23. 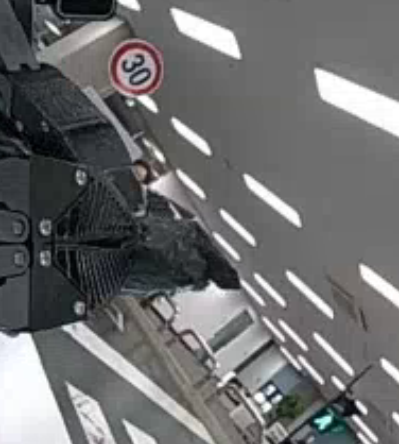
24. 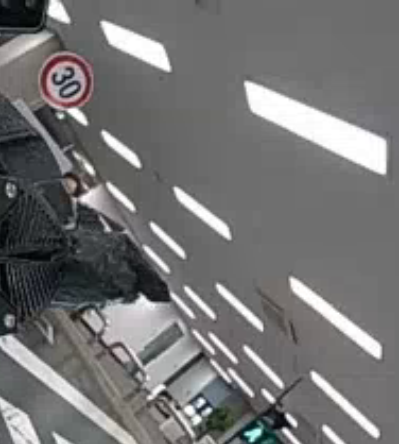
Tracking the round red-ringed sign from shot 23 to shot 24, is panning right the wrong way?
Yes

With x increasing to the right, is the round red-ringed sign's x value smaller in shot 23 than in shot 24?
No

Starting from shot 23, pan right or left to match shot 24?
Right

